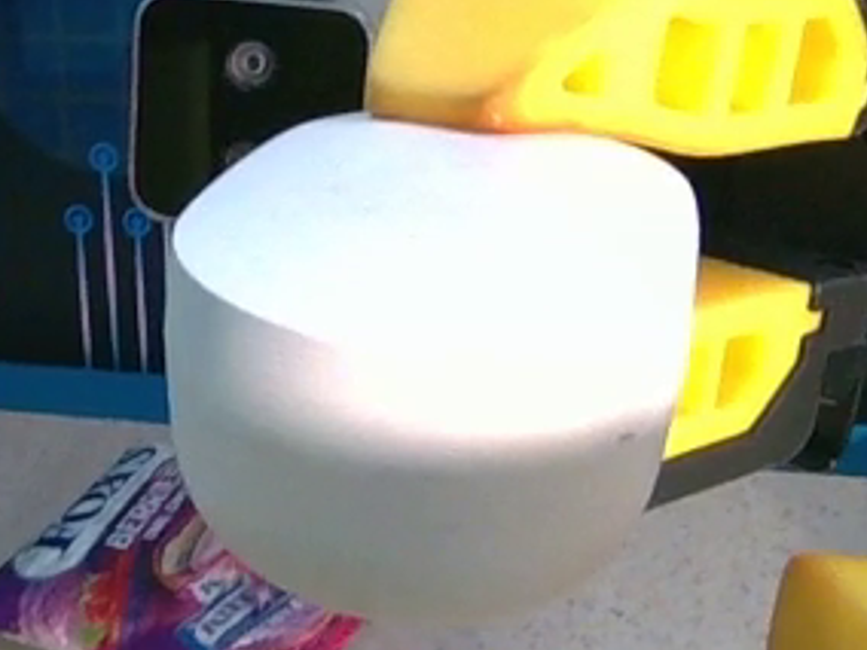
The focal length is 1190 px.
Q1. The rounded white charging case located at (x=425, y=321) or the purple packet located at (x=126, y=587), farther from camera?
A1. The purple packet

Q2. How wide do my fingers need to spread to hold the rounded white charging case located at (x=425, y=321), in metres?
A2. 0.037 m

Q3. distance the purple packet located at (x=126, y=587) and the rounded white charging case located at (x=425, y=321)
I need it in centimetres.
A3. 41.1 cm

